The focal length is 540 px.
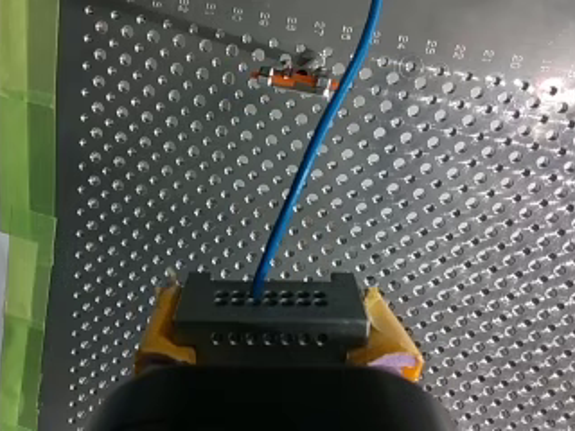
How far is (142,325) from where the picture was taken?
484 mm

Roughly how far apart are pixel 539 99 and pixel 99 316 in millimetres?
402

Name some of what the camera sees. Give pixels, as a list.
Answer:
- blue cable [311,153]
- black connector [270,309]
- orange-tipped clip [293,78]

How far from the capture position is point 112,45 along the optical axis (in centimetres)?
41.0

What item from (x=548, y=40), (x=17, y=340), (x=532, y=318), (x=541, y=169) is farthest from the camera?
(x=17, y=340)

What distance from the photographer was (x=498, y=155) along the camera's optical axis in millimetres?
412

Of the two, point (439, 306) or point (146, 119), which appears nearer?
point (146, 119)

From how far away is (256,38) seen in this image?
15.73 inches

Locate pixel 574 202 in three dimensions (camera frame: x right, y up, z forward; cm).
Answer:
(21.5, 1.0, 41.9)

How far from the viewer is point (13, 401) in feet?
1.717

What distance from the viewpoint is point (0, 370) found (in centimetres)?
51.3

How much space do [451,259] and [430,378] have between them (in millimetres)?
112

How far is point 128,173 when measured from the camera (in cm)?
43.9

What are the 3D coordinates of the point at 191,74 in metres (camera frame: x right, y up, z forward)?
(-0.073, 0.107, 0.411)

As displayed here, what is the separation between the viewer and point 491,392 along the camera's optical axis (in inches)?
18.78

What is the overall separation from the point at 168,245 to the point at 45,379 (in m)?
0.196

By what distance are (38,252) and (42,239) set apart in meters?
0.013

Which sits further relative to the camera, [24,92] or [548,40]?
[24,92]
